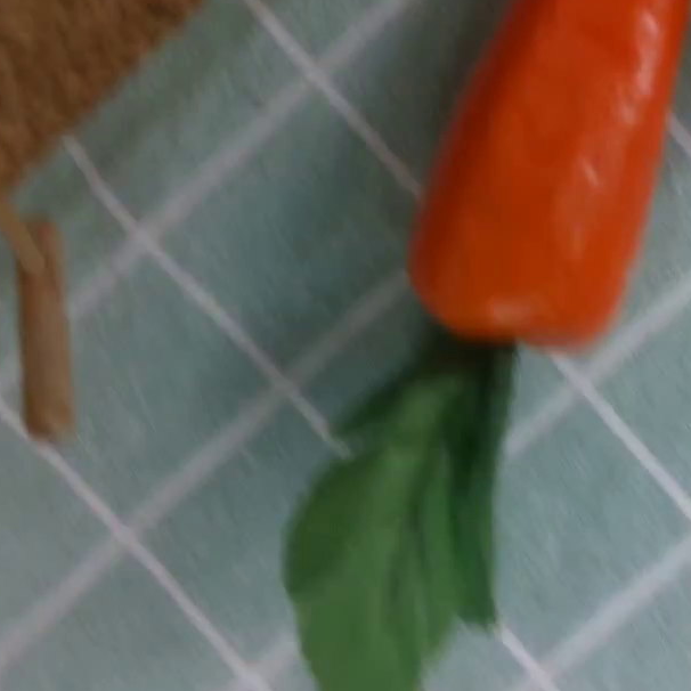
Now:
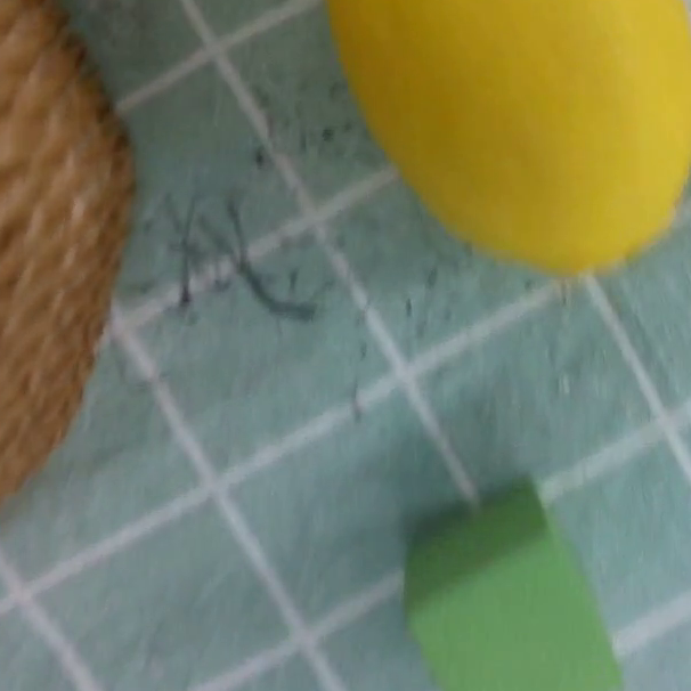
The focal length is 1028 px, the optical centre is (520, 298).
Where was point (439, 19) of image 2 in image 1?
out of view
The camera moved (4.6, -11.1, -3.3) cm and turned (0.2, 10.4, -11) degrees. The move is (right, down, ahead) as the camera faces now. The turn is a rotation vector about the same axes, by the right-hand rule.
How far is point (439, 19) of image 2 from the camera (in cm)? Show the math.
In image 1: out of view, so can't triangulate
Depth ~ 18.5 cm
